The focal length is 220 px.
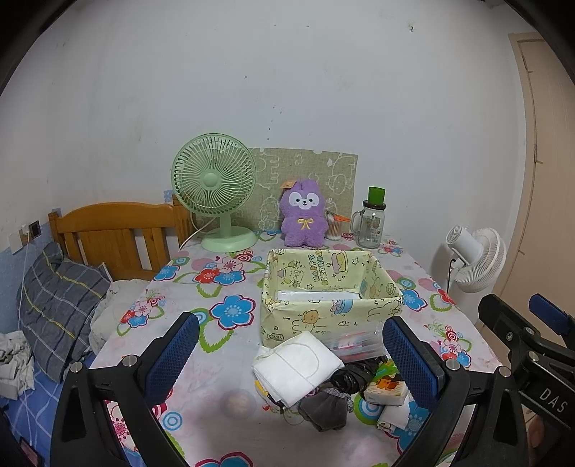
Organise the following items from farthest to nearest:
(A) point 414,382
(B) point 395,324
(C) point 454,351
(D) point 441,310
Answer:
(D) point 441,310, (C) point 454,351, (B) point 395,324, (A) point 414,382

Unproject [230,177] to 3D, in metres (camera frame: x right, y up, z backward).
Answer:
(-0.138, 0.171, -0.485)

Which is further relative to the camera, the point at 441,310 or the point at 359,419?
the point at 441,310

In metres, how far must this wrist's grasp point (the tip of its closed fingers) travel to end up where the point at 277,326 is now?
0.159

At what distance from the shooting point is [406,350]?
80 mm

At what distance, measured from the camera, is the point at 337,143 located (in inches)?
25.96

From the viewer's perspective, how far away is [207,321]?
35.4 cm

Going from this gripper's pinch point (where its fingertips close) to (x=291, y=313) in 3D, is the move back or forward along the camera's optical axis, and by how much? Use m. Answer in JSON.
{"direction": "forward", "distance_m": 0.135}

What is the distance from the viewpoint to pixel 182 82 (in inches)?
20.77

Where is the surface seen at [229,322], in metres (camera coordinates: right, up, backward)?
(-0.104, -0.124, -0.357)

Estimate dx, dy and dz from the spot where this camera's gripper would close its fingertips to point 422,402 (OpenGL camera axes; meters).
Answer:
(0.052, -0.024, 0.071)

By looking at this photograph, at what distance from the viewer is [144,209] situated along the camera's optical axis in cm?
68.5

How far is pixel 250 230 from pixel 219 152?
0.298 meters

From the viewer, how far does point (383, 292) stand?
0.322 m

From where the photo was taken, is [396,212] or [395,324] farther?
[396,212]

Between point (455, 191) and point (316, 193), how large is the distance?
633mm

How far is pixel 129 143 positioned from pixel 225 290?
2.288ft

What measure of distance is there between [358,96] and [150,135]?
73.9 cm

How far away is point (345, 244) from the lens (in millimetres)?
682

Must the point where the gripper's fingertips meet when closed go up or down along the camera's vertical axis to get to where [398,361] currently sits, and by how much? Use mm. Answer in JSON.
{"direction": "down", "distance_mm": 18}

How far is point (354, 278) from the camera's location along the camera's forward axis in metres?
0.419

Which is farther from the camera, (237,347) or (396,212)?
(396,212)

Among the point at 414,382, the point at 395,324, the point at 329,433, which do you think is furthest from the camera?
the point at 329,433

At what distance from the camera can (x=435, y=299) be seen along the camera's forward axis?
1.376 feet

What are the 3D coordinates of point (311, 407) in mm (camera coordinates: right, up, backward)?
(24, -172, -198)

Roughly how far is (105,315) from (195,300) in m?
0.330

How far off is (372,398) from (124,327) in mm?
417
